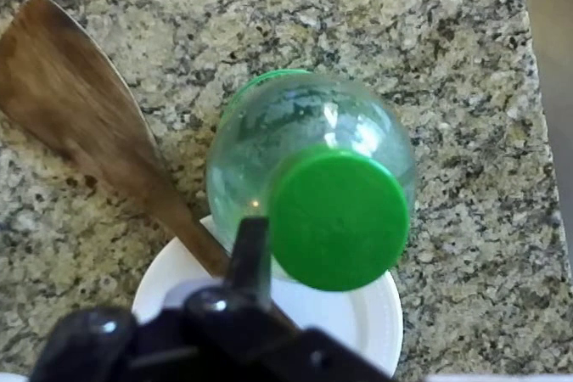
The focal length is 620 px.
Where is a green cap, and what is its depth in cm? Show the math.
Pixel: (339, 209)
Endpoints: (339, 149), (339, 290)
Span in the image = 290 − 149 = 141 px
Physical span ≈ 4.1 cm
Distance from the camera = focal length × physical span ÷ span in the image = 620 × 4.1 ÷ 141 = 18.0 cm
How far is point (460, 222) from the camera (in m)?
0.449
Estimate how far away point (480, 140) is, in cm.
44.0
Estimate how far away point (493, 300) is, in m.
0.463
